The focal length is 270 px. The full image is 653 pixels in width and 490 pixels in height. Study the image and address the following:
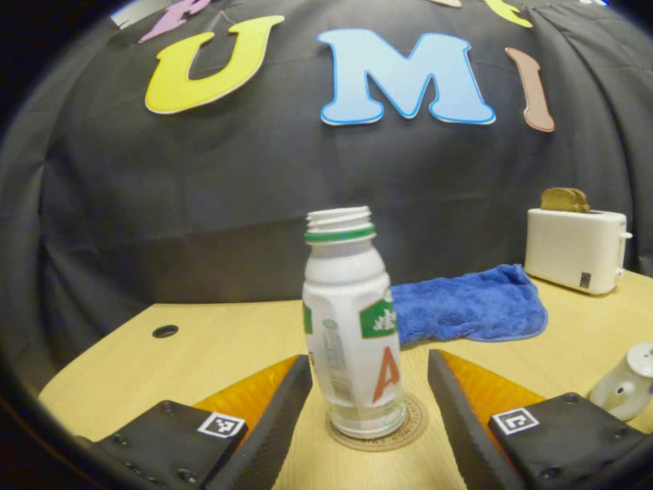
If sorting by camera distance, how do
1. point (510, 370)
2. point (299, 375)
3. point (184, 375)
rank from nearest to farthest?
1. point (299, 375)
2. point (510, 370)
3. point (184, 375)

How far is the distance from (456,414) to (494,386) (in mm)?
27

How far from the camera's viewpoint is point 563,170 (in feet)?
1.518

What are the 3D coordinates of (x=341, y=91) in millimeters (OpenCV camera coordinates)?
(18, -355, 445)

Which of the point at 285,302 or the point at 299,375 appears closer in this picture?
the point at 299,375

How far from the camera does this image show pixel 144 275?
1.724 ft

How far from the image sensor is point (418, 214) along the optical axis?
0.490m

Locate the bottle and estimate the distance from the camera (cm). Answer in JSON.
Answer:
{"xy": [352, 330], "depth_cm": 13.6}

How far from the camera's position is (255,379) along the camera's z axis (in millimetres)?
117

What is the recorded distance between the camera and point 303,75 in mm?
440

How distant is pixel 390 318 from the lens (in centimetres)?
14.3

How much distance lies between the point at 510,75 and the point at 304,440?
0.917 meters

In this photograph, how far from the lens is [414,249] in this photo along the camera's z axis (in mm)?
502

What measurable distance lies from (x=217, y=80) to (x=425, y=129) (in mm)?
477

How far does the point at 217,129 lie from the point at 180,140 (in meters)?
0.094

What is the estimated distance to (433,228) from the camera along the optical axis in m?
0.495

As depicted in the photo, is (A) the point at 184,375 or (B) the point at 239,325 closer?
(A) the point at 184,375

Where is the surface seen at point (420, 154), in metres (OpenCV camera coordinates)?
(0.184, -0.208, 0.469)
